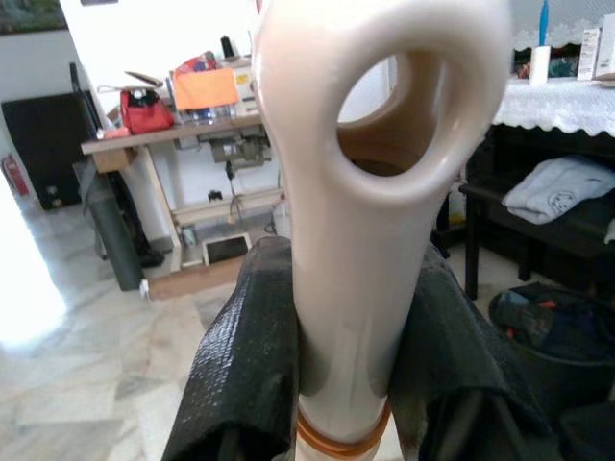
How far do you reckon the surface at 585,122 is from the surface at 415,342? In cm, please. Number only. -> 110.3
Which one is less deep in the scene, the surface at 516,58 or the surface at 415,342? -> surface at 415,342
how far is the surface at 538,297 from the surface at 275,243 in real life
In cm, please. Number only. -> 106.0
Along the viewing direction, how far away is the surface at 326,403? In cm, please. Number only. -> 7.8
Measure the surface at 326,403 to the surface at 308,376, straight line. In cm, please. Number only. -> 0.8
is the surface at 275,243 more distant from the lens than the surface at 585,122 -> No
